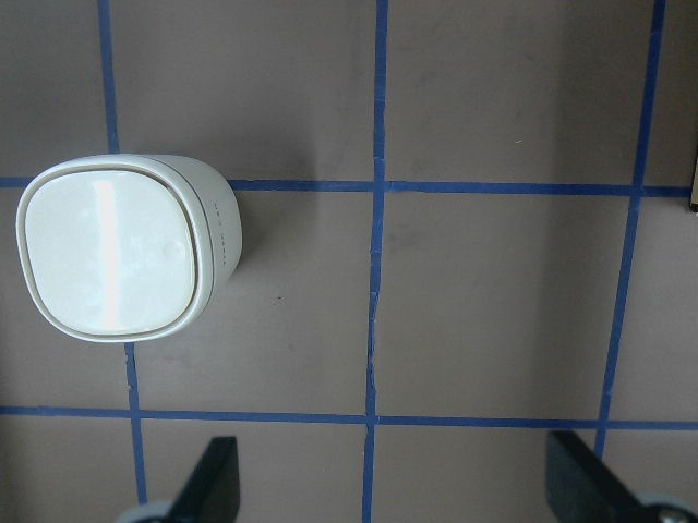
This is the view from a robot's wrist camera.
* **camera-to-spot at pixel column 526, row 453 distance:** 52.3 centimeters
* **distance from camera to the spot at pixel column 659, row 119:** 44.3 centimeters
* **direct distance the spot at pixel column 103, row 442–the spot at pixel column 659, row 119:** 62.8 centimeters
